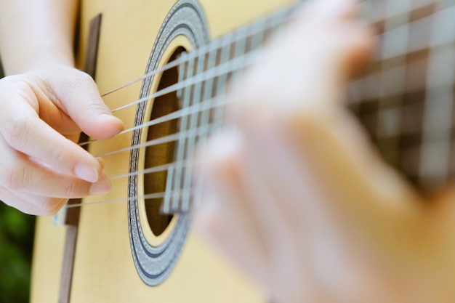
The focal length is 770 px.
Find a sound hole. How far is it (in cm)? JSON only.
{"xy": [160, 150], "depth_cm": 34.4}
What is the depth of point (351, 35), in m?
0.20
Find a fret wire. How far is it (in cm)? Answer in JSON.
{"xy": [192, 140], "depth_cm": 25.6}
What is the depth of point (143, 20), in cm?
37.7
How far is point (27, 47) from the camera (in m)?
0.41
